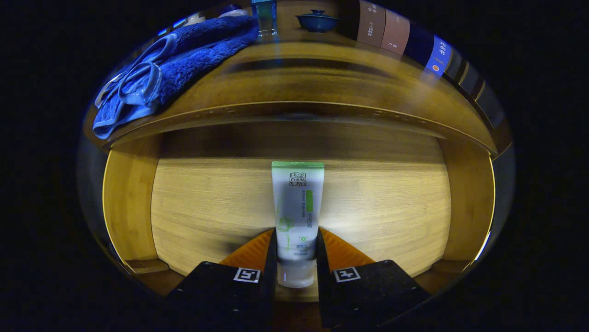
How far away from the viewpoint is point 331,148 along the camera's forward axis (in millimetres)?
174

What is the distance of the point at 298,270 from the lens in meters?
0.110

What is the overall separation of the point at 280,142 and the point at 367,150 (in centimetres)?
10.9

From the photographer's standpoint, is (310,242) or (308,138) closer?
(310,242)

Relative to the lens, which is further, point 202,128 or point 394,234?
point 202,128

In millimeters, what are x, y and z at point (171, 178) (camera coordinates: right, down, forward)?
(-189, 11, 167)

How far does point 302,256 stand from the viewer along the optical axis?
0.374 feet

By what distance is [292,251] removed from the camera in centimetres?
11.5

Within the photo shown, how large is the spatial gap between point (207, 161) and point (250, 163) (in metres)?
0.064

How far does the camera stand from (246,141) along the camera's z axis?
0.180 meters

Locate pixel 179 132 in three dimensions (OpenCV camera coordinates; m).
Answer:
(-0.204, -0.079, 0.191)

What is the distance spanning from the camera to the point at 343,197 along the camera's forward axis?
6.20 inches

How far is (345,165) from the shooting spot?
16.8 cm

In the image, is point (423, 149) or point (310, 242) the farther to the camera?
point (423, 149)

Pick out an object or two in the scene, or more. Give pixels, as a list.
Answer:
- countertop [322,87]
- blue towel [193,55]
- wooden drawer [129,203]
- dark blue lidded bowl [316,20]
- clear bottle [265,18]

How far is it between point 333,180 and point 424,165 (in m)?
0.147

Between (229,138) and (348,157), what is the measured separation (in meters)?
0.154

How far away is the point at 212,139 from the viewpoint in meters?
0.183
